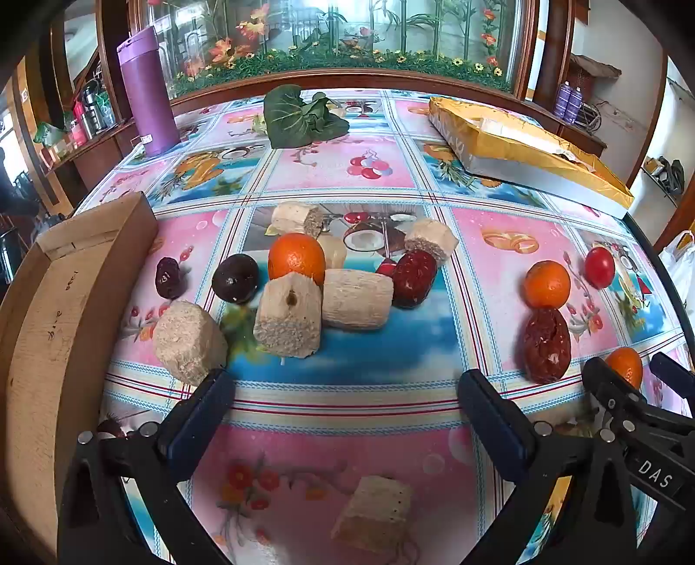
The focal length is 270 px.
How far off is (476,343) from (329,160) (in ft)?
0.67

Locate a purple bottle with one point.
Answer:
[147, 91]

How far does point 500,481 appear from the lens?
81 mm

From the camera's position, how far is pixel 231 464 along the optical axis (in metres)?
0.09

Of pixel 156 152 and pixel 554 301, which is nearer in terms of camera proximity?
pixel 554 301

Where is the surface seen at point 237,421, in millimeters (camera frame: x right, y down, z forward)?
(-48, 57, 101)

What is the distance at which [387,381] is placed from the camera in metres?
0.11

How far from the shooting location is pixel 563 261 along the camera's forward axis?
160 mm

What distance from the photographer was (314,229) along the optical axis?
0.527 ft

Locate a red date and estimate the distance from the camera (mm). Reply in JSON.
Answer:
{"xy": [414, 278], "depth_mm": 126}

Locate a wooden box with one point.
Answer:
[65,304]

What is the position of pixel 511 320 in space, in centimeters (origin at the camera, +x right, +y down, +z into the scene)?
(9.4, 1.6, 13.1)

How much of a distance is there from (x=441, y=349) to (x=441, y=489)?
67mm

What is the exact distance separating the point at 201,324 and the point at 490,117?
1.481 ft

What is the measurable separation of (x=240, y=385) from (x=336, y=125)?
29.7 centimetres

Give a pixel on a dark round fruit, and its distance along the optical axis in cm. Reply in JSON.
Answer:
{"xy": [234, 278], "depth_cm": 12.7}

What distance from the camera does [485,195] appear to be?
20.4cm

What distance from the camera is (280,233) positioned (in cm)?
15.7

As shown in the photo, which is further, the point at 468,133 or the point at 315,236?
the point at 468,133

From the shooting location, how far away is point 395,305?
0.451 ft

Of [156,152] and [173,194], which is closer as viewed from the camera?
[173,194]
